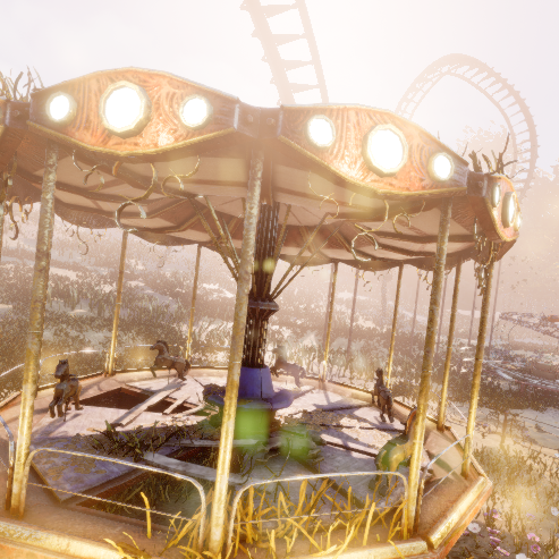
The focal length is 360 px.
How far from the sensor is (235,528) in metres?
3.30

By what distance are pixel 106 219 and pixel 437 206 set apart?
22.8 ft

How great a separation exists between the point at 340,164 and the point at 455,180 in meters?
1.12

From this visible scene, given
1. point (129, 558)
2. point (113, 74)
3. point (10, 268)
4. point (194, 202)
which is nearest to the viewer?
point (129, 558)

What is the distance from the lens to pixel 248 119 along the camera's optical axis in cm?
278

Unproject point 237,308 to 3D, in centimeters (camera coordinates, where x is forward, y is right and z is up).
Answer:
(294, -33, -25)

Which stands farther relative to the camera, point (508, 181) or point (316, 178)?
point (508, 181)

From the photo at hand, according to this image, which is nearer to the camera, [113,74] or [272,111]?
[272,111]

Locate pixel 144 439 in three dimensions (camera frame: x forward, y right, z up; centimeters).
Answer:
(529, -194, -234)

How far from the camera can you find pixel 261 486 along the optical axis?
419 cm

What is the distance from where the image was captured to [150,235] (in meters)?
9.18

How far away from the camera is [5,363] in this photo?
10.8 m

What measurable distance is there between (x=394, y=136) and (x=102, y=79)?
2.32 meters

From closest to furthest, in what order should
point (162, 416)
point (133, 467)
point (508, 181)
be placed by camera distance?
point (508, 181) < point (133, 467) < point (162, 416)

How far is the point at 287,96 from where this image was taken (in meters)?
14.7

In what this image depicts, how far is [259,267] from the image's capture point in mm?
6639

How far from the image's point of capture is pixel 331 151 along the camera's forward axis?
287 centimetres

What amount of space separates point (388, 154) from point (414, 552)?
3.54 meters

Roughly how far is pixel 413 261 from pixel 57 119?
734 cm

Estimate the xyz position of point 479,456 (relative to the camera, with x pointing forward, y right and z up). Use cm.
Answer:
(866, 517, -458)

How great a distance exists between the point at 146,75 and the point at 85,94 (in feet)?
1.74

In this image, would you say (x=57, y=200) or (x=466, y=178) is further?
(x=57, y=200)

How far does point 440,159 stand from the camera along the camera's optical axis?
122 inches
